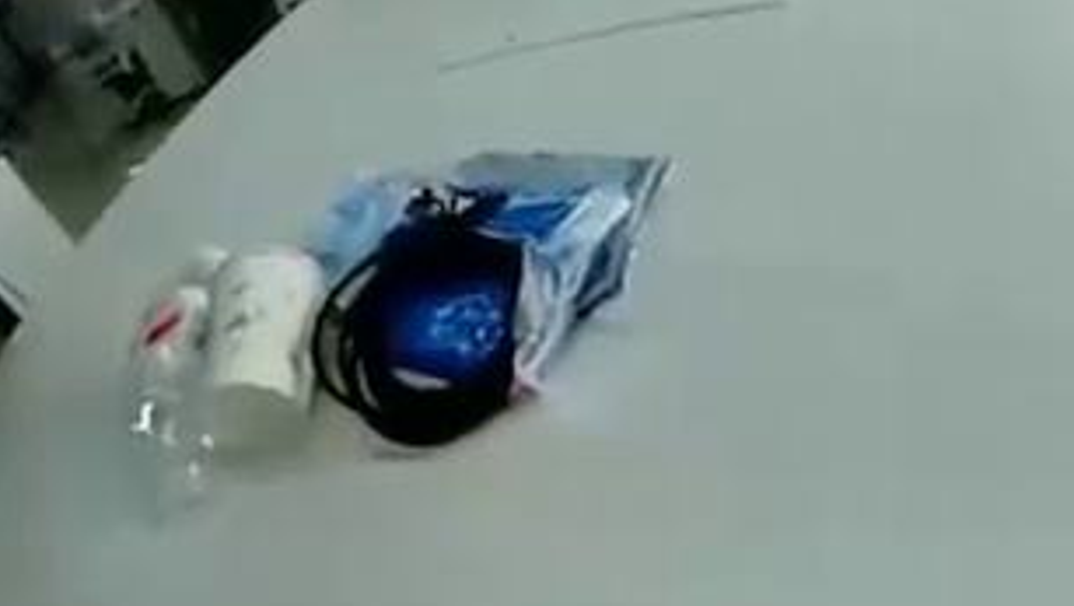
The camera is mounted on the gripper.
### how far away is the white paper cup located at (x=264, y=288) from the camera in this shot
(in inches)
About 13.3 in

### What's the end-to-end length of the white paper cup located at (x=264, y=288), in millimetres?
About 101 mm

